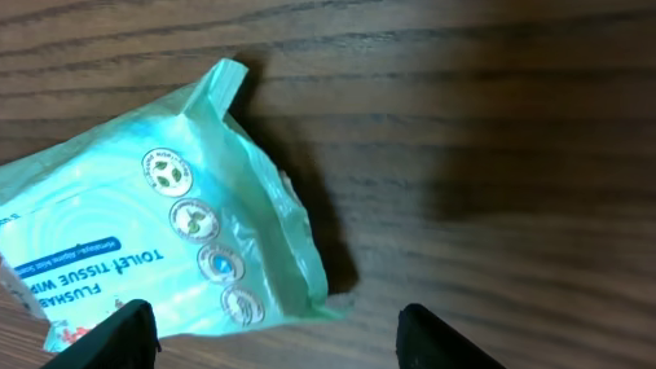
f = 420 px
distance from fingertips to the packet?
47 millimetres
